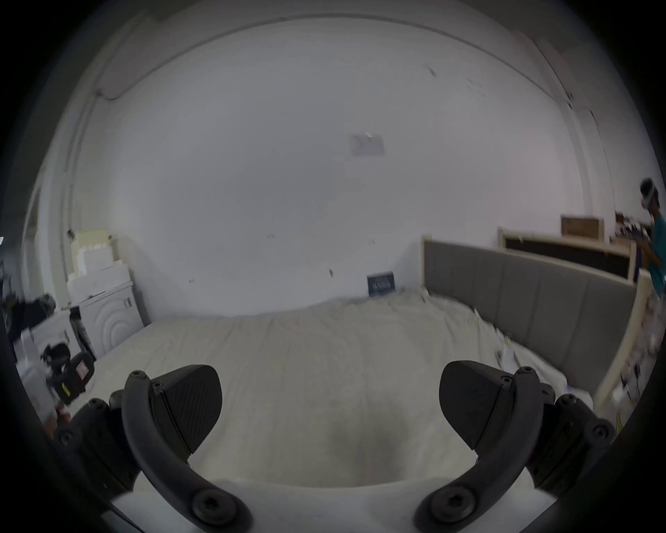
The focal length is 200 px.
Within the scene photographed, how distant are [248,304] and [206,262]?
39.7cm

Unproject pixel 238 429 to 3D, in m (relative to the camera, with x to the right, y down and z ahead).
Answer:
(-0.242, 0.412, 0.350)

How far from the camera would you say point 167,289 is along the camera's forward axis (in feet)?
3.718

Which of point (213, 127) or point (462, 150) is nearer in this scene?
point (213, 127)

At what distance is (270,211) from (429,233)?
3.383 ft

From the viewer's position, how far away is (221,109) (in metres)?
0.935

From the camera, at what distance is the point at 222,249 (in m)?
1.123

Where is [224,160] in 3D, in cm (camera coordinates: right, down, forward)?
(-69.8, -68.4, 102.0)

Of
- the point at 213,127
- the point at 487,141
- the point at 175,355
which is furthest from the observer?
the point at 487,141

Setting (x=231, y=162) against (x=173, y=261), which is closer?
(x=231, y=162)

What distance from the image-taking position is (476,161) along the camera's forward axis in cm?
113.1

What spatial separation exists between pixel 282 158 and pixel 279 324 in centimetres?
95.8

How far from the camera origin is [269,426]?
0.368m

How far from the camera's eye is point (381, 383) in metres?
0.482

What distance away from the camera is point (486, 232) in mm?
1238

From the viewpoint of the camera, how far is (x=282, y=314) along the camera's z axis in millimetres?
1094

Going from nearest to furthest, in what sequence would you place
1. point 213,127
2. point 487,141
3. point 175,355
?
point 175,355
point 213,127
point 487,141

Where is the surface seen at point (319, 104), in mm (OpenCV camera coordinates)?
(-91, -1055, 1002)

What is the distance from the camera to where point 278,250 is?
3.791 feet

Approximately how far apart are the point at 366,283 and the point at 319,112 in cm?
115.6

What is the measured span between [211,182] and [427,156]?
4.737 feet

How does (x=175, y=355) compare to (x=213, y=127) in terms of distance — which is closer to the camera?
(x=175, y=355)

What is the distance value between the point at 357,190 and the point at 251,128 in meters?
0.812
